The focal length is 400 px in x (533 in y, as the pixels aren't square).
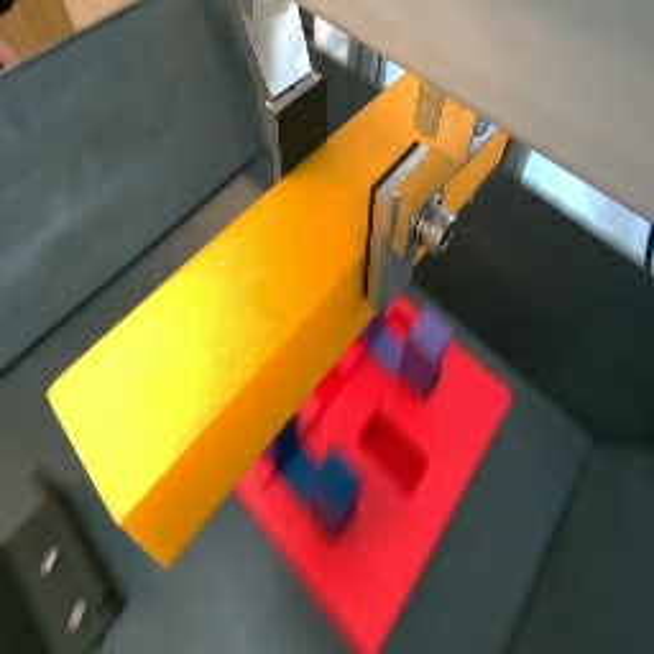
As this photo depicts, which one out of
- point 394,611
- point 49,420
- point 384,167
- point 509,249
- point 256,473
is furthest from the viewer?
point 49,420

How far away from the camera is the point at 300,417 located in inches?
15.08

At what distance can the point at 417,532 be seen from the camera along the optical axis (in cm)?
33.8

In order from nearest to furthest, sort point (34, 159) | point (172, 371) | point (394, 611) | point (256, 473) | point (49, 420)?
point (172, 371)
point (394, 611)
point (256, 473)
point (49, 420)
point (34, 159)

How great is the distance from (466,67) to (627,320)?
38.5 centimetres

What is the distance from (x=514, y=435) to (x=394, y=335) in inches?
6.09

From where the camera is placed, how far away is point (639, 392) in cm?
37.3

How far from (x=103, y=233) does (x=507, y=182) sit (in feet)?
1.58

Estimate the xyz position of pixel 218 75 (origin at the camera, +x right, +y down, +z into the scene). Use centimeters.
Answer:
(-15.1, -28.1, 59.0)

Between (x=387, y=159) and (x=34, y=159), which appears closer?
(x=387, y=159)

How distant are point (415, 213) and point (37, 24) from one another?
265.1 cm

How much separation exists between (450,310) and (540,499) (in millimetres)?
185

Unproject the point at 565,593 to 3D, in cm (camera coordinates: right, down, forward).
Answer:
(21.5, 17.5, 34.4)

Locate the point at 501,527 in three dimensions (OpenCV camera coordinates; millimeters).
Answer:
(181, 150, 393)

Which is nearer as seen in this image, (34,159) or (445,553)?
(445,553)

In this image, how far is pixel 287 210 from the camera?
0.461 feet

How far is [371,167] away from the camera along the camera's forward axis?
15.4 centimetres

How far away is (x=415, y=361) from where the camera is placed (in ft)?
1.21

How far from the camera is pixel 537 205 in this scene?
37.6 centimetres

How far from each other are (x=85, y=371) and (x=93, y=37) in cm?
53.2

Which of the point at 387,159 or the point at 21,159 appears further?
the point at 21,159

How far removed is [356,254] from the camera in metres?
0.13

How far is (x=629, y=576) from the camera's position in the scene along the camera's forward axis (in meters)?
0.32
